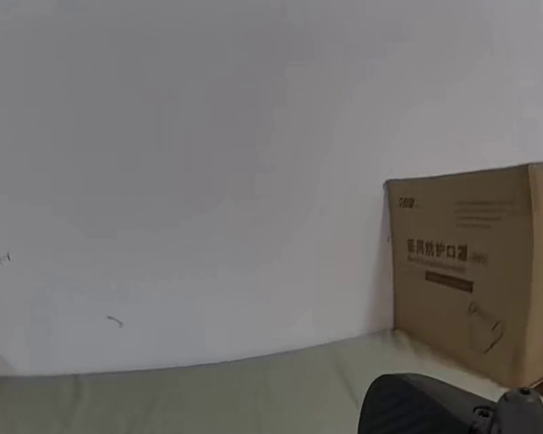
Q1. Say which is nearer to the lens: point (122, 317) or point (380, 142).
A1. point (122, 317)

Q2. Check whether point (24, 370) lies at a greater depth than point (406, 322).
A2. No.

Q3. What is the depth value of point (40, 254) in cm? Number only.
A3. 101.5

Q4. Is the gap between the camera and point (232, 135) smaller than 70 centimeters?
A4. No.

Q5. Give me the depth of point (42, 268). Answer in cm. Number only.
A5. 101.8

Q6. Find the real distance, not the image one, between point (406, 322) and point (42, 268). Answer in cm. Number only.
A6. 119.3

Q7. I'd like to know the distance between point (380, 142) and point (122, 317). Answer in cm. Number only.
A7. 102.6

